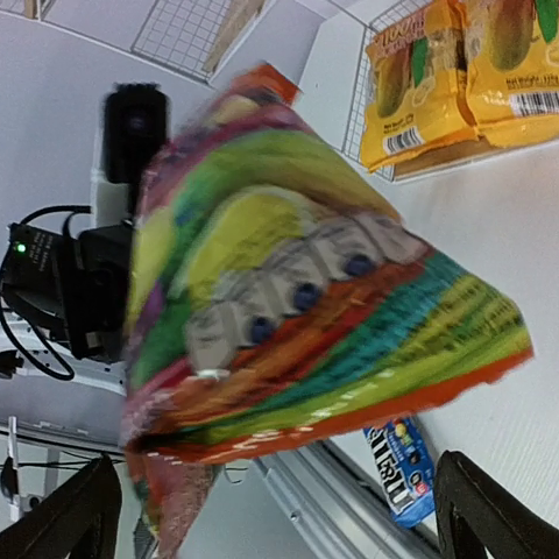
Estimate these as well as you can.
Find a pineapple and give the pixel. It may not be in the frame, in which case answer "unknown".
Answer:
unknown
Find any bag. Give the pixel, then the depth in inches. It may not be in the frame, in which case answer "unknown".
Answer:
297,303, 2.2 in
